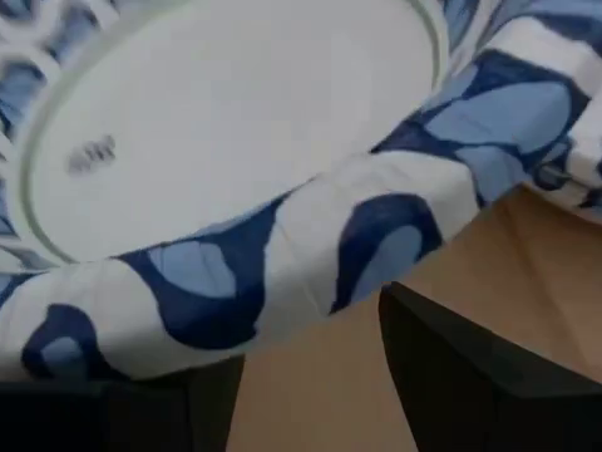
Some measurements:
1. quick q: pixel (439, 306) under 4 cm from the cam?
no
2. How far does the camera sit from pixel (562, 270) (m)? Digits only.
0.169
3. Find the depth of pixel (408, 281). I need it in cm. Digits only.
17.3
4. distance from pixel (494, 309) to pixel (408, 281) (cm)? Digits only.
3.3
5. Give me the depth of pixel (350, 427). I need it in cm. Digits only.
13.6
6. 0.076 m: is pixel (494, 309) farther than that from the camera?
yes
